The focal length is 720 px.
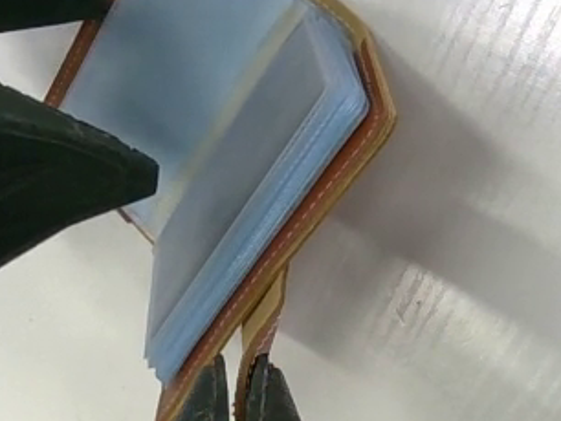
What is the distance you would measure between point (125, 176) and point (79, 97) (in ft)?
0.25

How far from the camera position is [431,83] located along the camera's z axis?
202mm

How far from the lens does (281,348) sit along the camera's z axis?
0.763ft

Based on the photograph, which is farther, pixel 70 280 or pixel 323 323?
pixel 70 280

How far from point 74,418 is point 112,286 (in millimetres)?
63

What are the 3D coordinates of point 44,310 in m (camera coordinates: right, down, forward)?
(-0.096, 0.041, 0.288)

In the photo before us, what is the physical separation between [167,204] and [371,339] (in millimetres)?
81

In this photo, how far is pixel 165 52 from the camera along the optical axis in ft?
0.78

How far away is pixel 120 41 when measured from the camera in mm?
248

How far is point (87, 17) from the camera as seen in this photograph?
249 mm

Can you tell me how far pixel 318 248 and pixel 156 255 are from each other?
53 millimetres

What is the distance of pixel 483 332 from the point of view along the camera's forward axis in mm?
199

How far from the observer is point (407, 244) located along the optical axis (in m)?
0.21

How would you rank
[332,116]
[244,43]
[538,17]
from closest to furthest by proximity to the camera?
[332,116], [538,17], [244,43]

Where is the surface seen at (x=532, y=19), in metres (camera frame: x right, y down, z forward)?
(0.064, -0.048, 0.188)

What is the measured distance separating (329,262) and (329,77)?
2.91 inches

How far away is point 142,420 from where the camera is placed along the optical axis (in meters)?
0.27

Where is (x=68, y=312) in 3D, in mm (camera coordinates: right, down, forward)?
(-84, 40, 282)

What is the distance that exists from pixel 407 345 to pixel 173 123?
0.10 meters

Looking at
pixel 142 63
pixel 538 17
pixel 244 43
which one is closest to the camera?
pixel 538 17

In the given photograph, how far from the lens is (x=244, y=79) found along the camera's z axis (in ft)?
0.73

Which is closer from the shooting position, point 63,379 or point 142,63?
point 142,63

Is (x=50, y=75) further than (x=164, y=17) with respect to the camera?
Yes
